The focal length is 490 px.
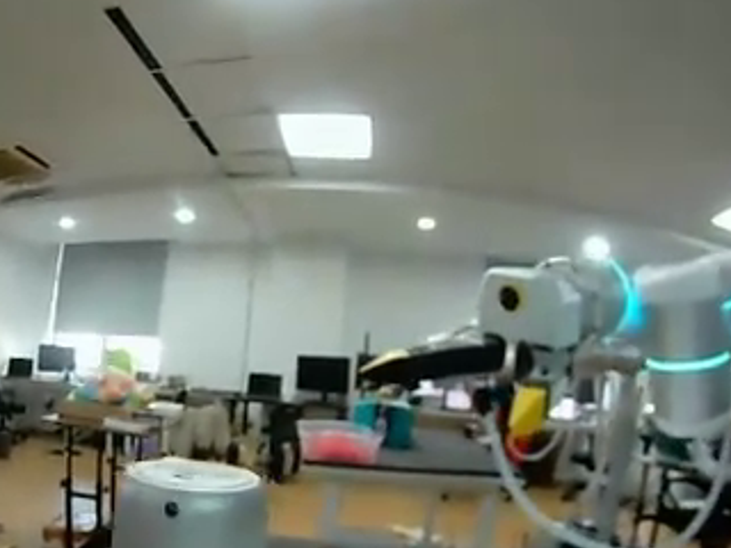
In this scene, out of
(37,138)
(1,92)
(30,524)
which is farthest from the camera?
(37,138)

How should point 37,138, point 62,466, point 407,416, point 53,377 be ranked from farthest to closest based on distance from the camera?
point 53,377 > point 62,466 > point 37,138 > point 407,416

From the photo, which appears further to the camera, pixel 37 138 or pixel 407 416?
pixel 37 138

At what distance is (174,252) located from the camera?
15.863 ft

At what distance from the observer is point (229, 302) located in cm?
470.4

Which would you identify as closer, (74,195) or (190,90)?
(190,90)

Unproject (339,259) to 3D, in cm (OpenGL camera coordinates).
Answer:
(-25.9, 15.0, -487.3)

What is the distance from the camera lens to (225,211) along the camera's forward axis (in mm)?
4425

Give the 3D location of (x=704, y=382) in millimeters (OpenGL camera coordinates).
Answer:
(348, -84, -395)

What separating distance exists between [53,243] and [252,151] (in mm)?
3068

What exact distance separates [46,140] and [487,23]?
3054 mm

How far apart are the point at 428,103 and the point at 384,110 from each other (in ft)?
0.932

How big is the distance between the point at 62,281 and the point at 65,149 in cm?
216.4

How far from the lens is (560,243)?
188.33 inches

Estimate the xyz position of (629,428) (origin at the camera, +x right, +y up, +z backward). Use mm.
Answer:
(1265, -638, -1955)

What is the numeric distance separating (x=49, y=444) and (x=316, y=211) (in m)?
3.717

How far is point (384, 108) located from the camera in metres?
2.939

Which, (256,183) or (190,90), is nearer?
(190,90)

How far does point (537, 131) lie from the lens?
2.988m

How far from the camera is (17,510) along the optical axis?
7.050ft

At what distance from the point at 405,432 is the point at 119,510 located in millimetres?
1765

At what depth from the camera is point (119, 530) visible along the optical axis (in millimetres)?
109

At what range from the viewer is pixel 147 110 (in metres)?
2.840
